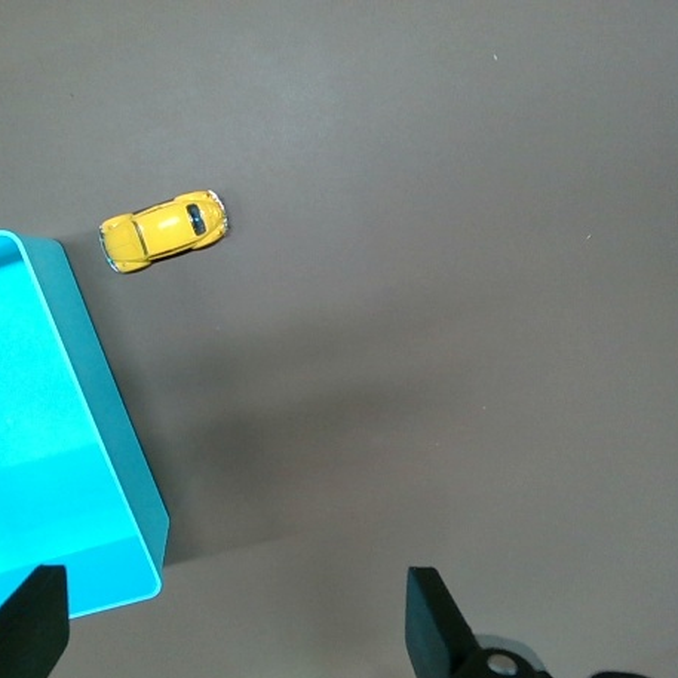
The physical width of the car comes out to 0.04 m.
The distance from the camera to the car is 0.48 m.
The estimated depth of the bin from the camera is 0.50 m.
At full length, the car measures close to 0.11 m.
